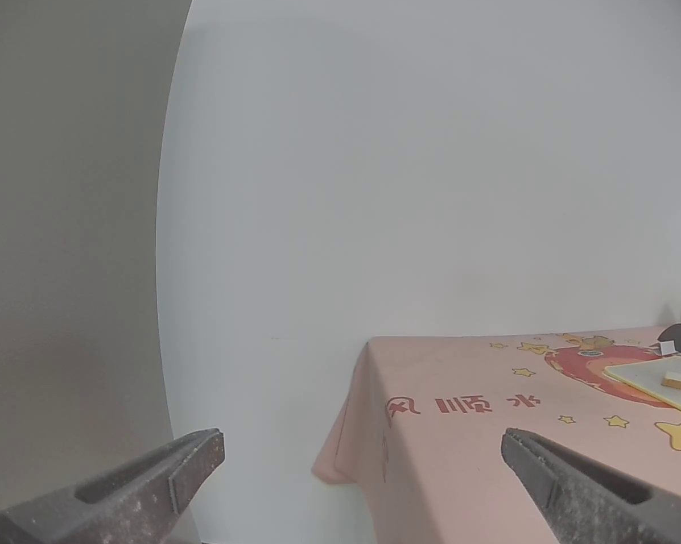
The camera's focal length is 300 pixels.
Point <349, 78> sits 24.6 inches from the camera.
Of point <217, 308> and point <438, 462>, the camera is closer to point <438, 462>.
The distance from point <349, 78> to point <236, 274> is 20.4 inches.
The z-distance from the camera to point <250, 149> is 24.6 inches.
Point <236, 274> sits 24.9 inches from the camera.
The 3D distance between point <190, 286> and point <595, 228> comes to 41.2 inches.
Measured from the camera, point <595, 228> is 25.6 inches away.
